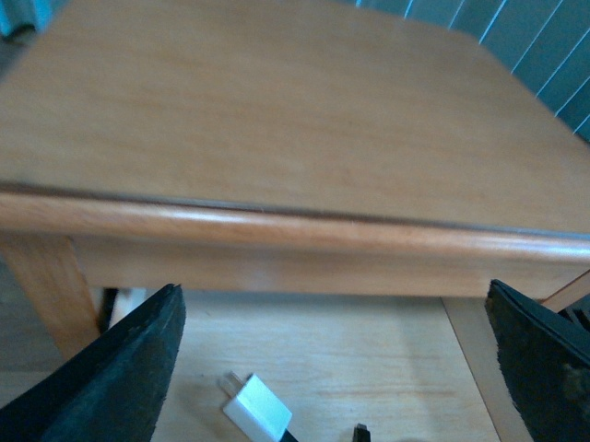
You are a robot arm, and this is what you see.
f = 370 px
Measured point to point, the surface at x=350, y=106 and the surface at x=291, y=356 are 23.9 cm apart.
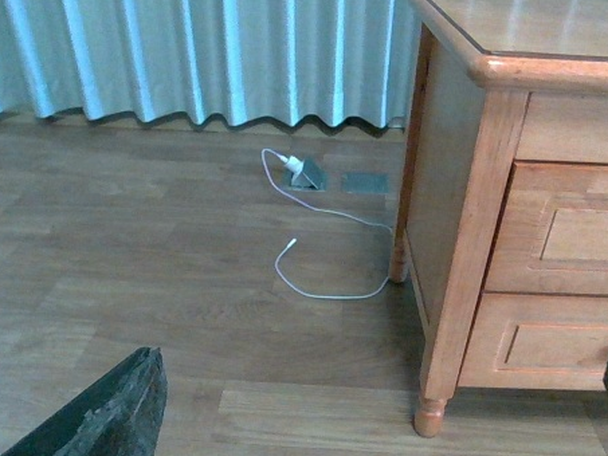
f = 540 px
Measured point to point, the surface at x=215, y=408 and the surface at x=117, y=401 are 72.9 cm apart.
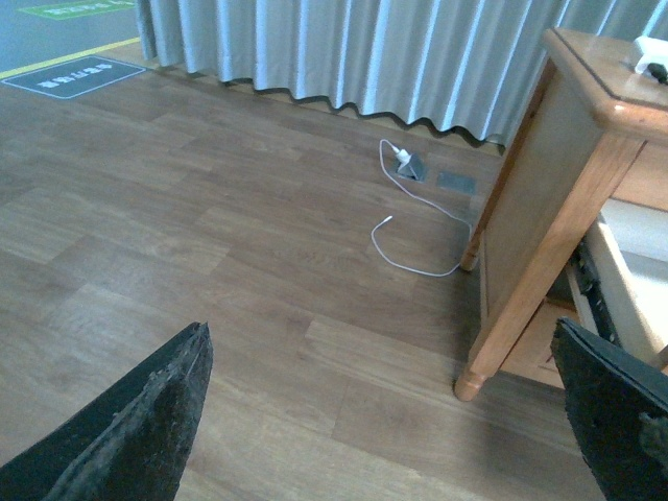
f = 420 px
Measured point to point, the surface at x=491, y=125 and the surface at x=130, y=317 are 137.8 cm apart.
